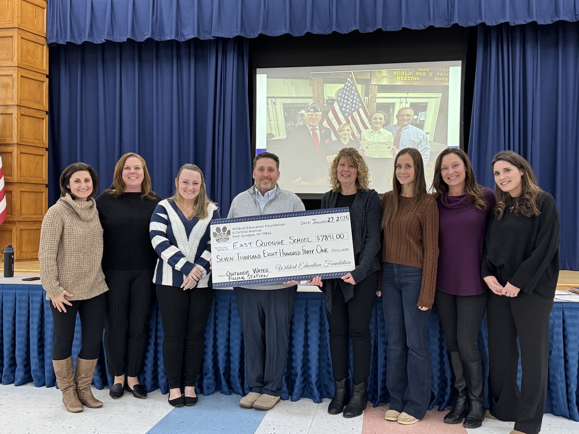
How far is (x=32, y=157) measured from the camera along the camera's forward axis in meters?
5.14

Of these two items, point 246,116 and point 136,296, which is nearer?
point 136,296

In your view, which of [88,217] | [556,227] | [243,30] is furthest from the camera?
[243,30]

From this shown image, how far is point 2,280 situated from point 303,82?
375cm

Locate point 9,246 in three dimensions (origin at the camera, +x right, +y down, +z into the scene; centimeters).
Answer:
(-204, 21, 312)

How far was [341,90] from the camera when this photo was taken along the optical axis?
16.7ft

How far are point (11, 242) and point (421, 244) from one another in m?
4.78

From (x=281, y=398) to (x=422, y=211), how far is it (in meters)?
1.33

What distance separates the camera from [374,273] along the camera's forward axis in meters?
2.21

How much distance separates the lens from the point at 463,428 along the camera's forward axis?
2102 mm

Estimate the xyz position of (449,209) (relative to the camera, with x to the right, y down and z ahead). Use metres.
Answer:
(0.79, -0.04, 2.13)

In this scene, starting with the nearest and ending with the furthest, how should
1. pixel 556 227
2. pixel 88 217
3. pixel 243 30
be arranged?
1. pixel 556 227
2. pixel 88 217
3. pixel 243 30

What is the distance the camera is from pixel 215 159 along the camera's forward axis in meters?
5.36

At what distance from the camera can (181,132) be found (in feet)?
18.1

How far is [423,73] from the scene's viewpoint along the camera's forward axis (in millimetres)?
4930

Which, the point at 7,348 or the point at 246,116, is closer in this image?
the point at 7,348

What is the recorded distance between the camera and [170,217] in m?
2.32

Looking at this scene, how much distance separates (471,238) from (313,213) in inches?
30.9

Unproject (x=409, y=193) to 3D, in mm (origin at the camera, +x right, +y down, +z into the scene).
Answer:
(616, -119, 2197)

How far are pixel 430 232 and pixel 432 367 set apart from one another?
781mm

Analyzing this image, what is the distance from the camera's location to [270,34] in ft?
15.9

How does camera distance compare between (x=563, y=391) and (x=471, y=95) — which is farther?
(x=471, y=95)

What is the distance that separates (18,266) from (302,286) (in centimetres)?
335
